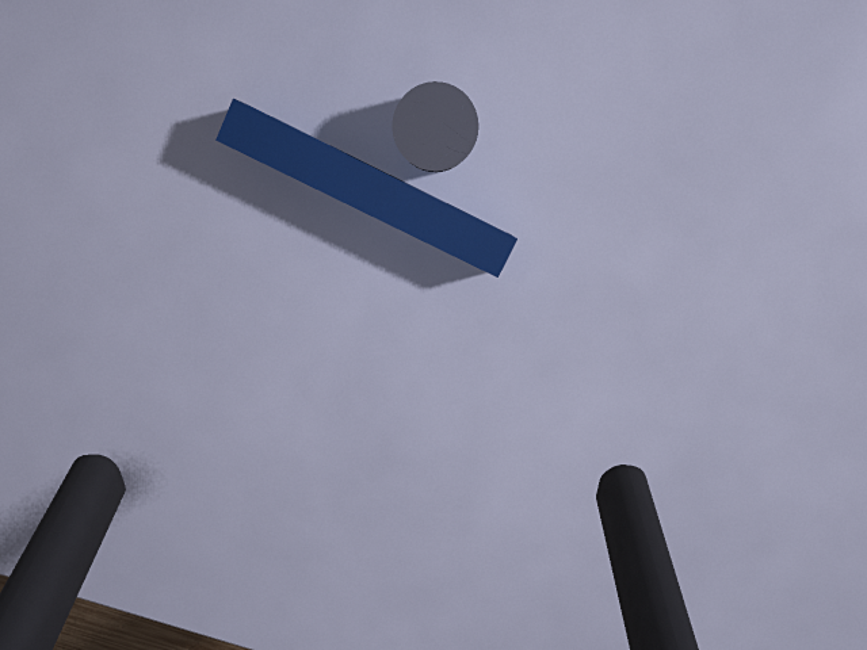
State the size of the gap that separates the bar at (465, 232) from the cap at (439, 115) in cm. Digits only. 0.6
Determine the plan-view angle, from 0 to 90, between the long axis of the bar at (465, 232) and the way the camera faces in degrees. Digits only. 64
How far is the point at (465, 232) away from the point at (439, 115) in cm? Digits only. 3.5
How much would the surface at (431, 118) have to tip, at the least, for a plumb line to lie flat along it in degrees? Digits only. 90
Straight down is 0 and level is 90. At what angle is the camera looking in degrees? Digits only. 11
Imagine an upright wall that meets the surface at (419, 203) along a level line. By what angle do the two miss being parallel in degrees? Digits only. 90
